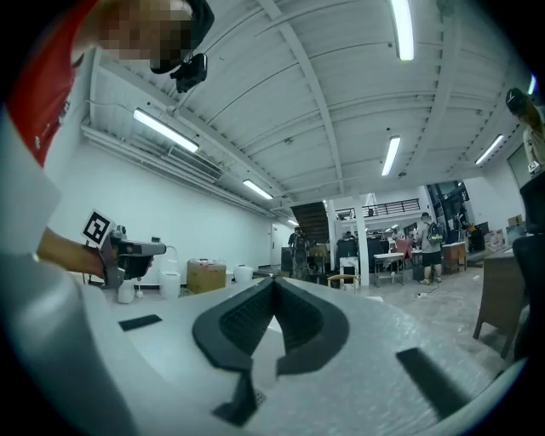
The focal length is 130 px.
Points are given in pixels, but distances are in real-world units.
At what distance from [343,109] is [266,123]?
1195mm

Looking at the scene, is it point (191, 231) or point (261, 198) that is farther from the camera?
point (261, 198)

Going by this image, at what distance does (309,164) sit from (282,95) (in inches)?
65.34

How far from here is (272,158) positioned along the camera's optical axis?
2.624 metres

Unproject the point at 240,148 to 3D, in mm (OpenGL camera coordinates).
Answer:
(-664, 1284, -2317)

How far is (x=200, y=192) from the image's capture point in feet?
10.659

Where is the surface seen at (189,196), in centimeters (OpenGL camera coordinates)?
(-222.4, 46.2, -298.7)

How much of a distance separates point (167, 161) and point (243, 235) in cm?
317.2

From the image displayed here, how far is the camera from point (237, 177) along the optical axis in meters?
3.174

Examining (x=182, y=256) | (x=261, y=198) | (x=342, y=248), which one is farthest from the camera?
(x=261, y=198)

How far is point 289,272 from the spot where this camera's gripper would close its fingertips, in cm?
413.3

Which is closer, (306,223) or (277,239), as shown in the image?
(306,223)

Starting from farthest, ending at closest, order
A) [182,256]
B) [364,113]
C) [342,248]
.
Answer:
1. [342,248]
2. [182,256]
3. [364,113]

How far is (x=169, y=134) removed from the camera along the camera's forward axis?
4.664ft

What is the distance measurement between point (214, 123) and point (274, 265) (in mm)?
5482

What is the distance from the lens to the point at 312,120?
5.562ft

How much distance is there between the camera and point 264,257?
5213mm

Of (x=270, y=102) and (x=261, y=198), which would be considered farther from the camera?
(x=261, y=198)

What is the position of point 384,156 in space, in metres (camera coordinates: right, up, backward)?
(2.417, 1.267, -2.157)

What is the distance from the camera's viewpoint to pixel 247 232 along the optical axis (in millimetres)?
4605

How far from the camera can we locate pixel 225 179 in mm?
3350

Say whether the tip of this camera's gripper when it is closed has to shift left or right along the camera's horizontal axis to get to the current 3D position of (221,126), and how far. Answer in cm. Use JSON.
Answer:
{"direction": "left", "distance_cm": 86.5}

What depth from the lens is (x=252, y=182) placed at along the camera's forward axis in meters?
2.929

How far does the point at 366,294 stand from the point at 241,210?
4.334m

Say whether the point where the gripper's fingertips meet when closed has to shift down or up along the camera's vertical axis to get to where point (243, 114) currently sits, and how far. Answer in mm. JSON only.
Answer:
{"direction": "up", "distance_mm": 1549}

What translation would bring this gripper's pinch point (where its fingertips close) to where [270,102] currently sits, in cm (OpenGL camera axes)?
(-4.8, 159.4, -133.7)

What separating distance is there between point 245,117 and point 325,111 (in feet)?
3.826
